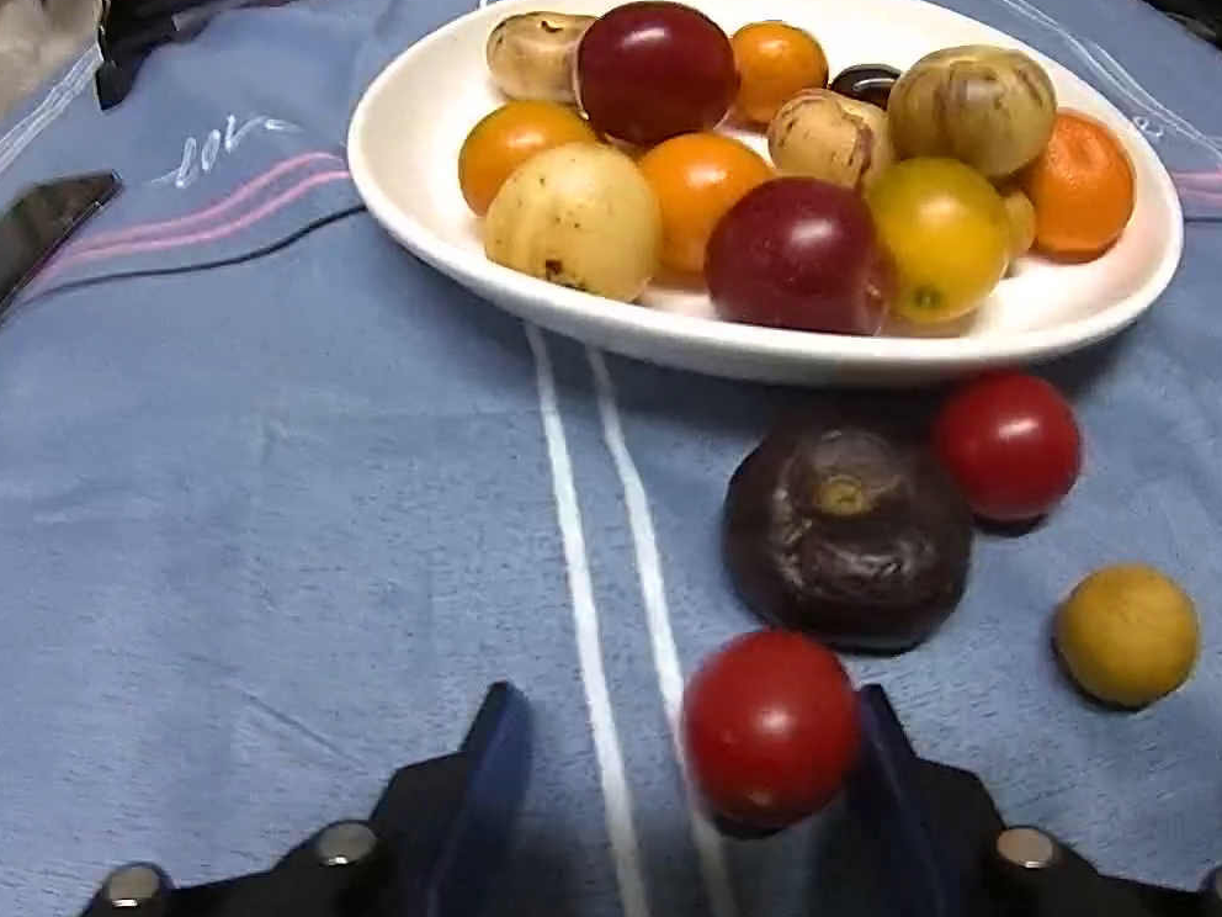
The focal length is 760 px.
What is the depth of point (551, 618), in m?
0.14
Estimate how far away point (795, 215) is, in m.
0.14
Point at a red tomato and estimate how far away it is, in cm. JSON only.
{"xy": [1005, 448], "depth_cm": 13.5}
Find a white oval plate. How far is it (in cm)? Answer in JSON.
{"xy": [1116, 318], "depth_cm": 14.3}
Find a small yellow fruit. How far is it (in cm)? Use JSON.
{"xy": [1128, 635], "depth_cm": 11.4}
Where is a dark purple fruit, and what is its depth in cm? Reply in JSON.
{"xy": [845, 540], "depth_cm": 12.3}
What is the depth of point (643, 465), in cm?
15.6
